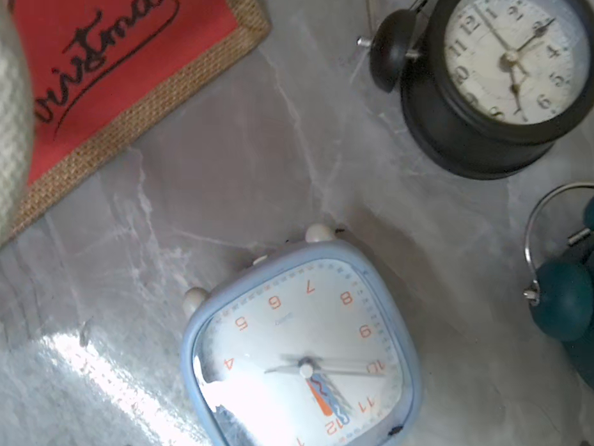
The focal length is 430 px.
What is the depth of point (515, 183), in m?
0.236
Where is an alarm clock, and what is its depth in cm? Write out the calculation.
Pixel: (300, 356)
Opposite edges: (199, 419), (400, 314)
Size in the image = sqrt((400 - 199)^2 + (419 - 314)^2) = 227 px
True size ≈ 9.2 cm
Depth = focal length * true size / size in the image = 430 * 9.2 / 227 = 17.4 cm
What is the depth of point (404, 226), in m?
0.230
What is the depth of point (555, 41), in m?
0.198
